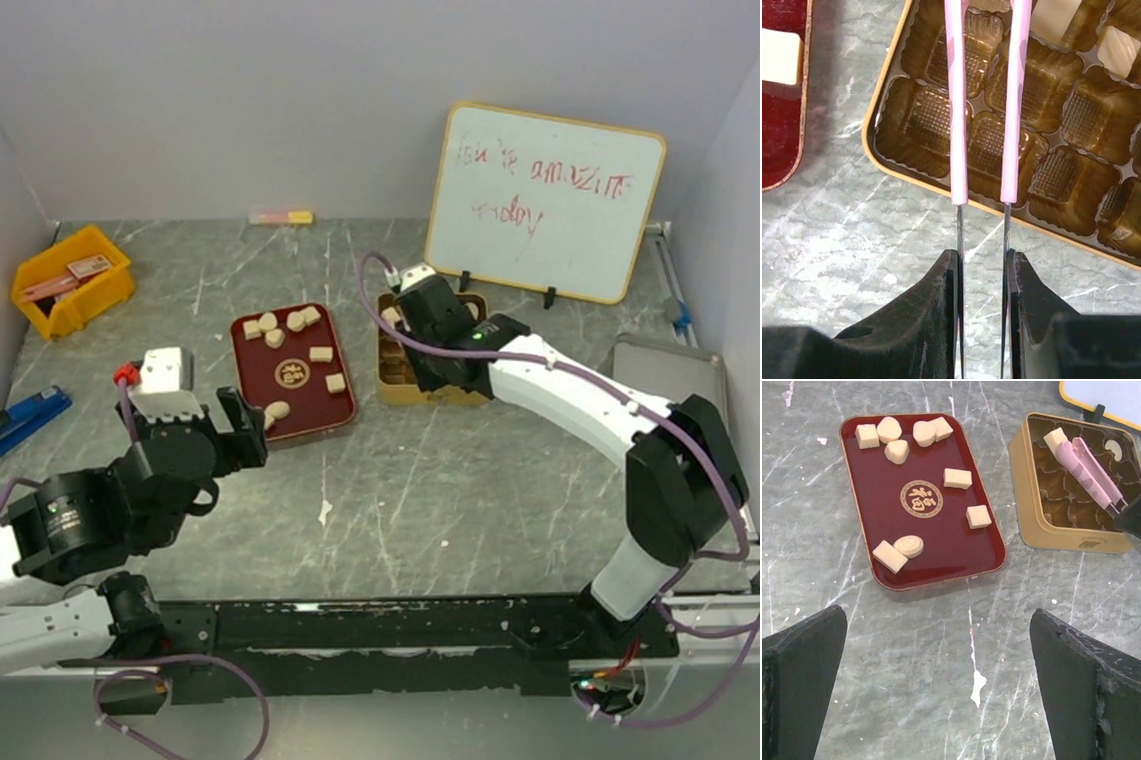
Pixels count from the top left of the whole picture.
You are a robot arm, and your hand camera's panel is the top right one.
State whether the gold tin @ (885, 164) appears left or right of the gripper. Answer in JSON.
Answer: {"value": "left"}
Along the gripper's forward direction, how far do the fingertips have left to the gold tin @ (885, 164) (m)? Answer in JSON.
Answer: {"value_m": 0.06}
